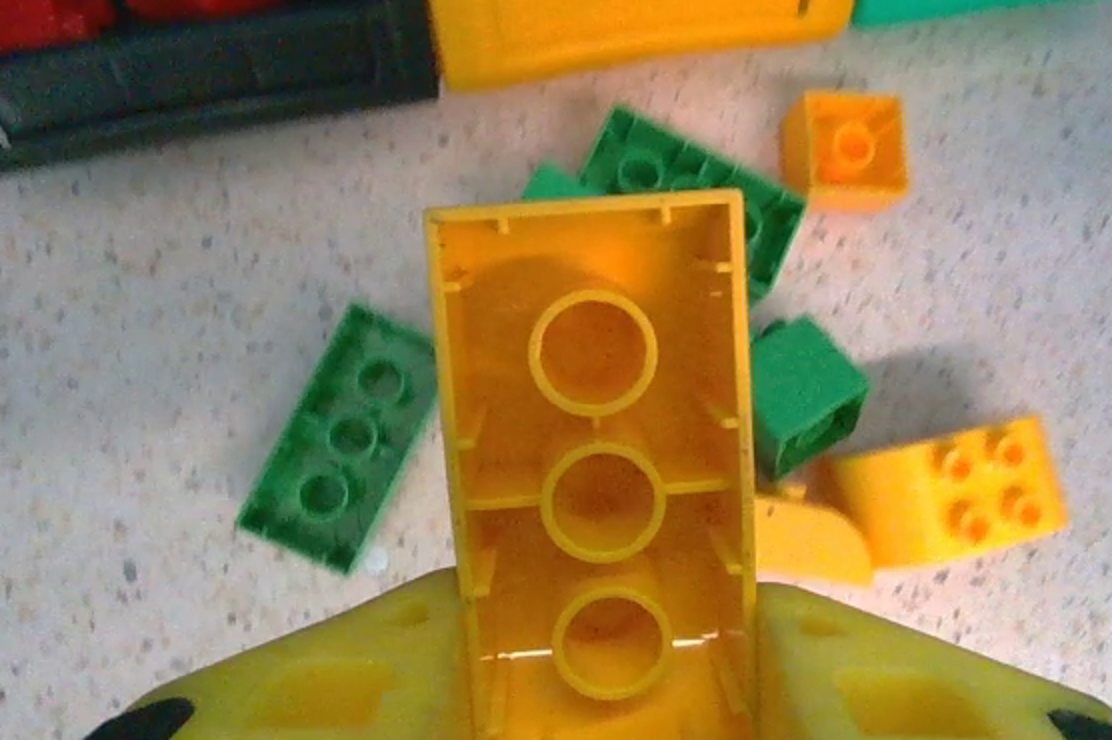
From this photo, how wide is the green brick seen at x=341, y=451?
3.1 cm
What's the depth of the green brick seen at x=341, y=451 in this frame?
20.1 cm
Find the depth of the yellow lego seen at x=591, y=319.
8.1 cm
